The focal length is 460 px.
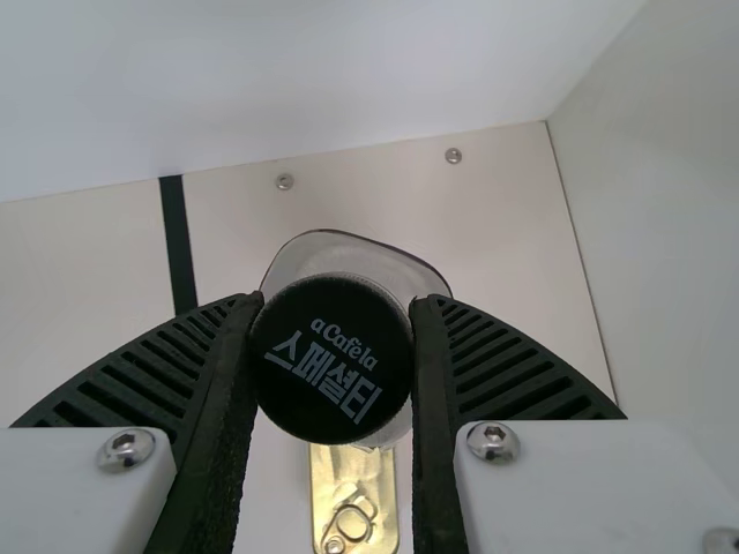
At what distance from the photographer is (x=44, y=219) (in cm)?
35.1

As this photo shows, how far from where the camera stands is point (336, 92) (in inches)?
11.57

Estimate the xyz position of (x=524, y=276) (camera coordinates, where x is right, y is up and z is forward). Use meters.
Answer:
(0.122, 0.000, 0.358)

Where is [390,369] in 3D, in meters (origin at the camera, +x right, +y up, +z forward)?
(0.004, -0.020, 0.098)

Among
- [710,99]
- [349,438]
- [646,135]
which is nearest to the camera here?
[349,438]

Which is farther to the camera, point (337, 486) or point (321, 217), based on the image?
point (321, 217)

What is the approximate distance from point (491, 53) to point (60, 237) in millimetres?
341

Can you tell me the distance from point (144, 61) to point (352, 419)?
0.751 ft

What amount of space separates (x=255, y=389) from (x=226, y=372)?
0.62 inches

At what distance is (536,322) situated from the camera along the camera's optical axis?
0.352 m

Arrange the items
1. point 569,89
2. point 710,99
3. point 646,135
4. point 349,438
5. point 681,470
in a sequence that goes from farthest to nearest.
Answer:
point 569,89, point 646,135, point 710,99, point 349,438, point 681,470

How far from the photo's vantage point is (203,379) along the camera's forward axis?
0.274 feet

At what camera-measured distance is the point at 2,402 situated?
0.326m

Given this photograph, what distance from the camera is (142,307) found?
0.342 m

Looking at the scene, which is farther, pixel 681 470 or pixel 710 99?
pixel 710 99

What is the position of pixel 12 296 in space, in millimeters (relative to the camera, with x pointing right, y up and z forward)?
(-271, -15, 340)

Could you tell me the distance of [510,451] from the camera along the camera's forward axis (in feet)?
0.198

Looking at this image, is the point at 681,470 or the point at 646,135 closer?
the point at 681,470

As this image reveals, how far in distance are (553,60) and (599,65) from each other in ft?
0.109

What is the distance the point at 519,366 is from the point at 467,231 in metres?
0.286

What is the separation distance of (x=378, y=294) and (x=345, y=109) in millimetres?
247

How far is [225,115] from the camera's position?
0.973 ft

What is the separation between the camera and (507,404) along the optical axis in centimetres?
7.7
